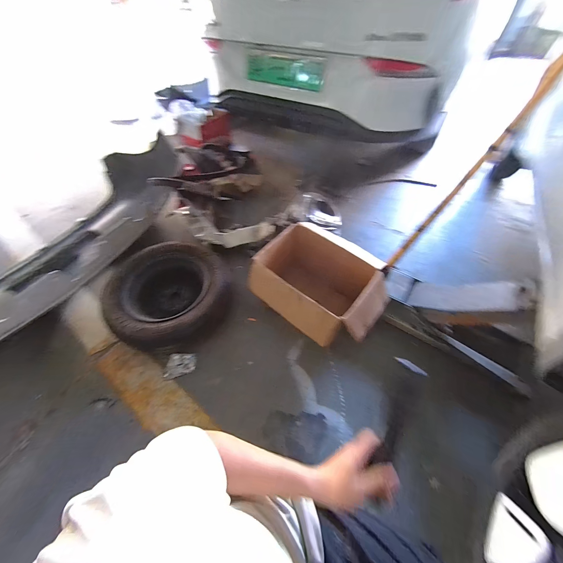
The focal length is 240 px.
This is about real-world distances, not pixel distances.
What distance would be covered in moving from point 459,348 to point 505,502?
576 mm

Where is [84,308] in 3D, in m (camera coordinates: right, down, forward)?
(-0.950, 0.131, 1.173)

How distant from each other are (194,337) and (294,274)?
502 millimetres

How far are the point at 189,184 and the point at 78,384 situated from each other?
3.105 ft

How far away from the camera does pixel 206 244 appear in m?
1.216

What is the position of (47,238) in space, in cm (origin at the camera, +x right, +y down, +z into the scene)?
(-145.0, -27.0, 150.8)

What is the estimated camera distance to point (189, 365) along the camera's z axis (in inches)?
37.96

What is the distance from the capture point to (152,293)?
109.3 cm

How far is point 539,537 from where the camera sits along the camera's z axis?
38.4 cm

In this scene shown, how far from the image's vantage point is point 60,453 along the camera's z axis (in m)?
0.815

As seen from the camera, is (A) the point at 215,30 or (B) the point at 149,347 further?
(A) the point at 215,30

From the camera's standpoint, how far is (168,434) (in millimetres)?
345

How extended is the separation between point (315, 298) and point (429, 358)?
20.60 inches

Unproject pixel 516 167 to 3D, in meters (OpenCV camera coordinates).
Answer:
(1.409, -0.682, 1.455)

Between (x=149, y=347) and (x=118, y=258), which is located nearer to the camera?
(x=149, y=347)

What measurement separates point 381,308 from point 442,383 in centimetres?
41.3

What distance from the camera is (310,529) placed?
44.1cm

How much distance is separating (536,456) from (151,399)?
106.0cm

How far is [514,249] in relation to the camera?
52.72 inches

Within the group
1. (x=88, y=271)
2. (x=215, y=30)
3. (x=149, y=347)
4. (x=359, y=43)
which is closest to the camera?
(x=149, y=347)

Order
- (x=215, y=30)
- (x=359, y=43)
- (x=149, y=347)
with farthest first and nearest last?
(x=215, y=30) > (x=359, y=43) > (x=149, y=347)

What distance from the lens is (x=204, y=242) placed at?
1201 mm
